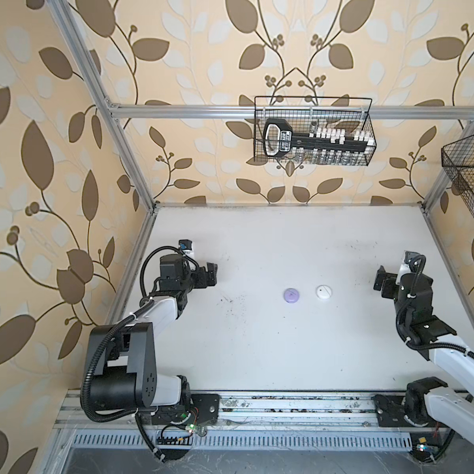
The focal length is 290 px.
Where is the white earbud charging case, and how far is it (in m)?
(324, 292), 0.955 m
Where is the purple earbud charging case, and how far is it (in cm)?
(291, 295), 94.3 cm
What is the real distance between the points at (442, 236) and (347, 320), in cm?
58.7
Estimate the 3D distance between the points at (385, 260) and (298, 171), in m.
0.46
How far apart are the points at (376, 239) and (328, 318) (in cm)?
38.1
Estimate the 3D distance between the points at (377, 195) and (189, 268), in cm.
83.0
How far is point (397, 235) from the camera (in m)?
1.14
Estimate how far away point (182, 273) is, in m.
0.75
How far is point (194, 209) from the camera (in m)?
1.22
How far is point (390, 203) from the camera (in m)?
1.26
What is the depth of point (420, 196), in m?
1.23
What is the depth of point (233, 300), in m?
0.96
